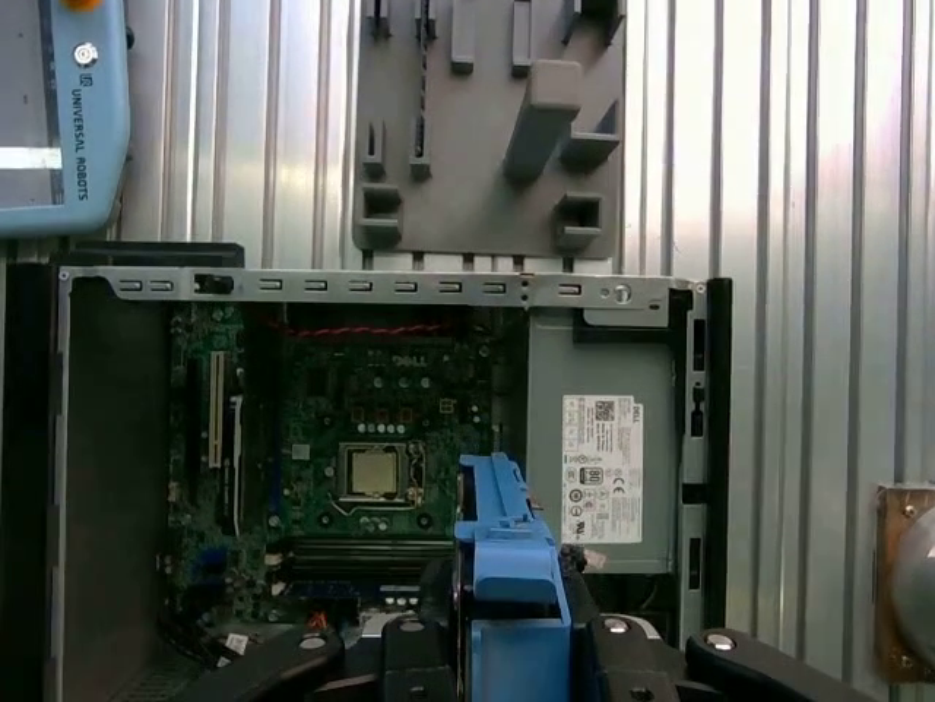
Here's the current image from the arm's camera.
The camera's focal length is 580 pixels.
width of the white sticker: 4 cm.
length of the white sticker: 8 cm.
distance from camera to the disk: 13 cm.
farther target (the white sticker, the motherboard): The motherboard.
